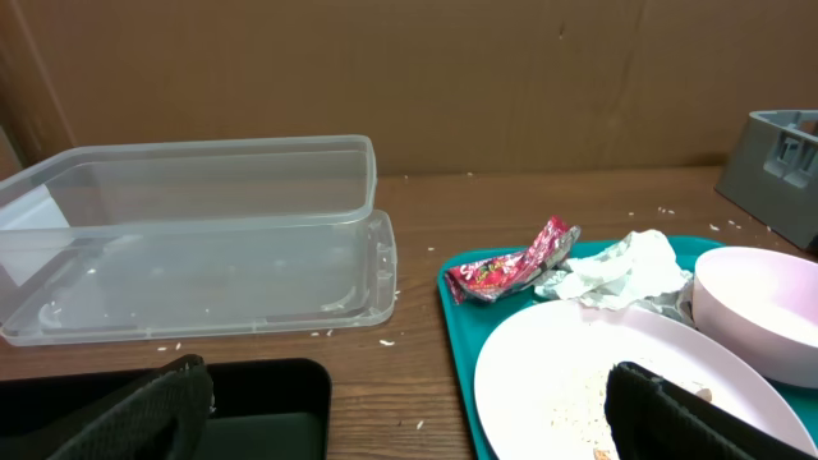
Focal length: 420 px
Assuming the shallow black rectangular tray at (269, 423) stays put, should the red snack wrapper be carried down or up in the picture to reach it?
down
Which direction, right or left, gets the teal tray at (473, 318) over to the shallow black rectangular tray at (269, 423)?
left
Should the robot shift its gripper right or left to make more space between the gripper and the bowl at (757, 283)?
left
With the shallow black rectangular tray at (269, 423) as the reference, is the red snack wrapper to its left or right in the image?
right
For reaching the bowl at (757, 283), does the shallow black rectangular tray at (269, 423) go up or down in the picture?
up
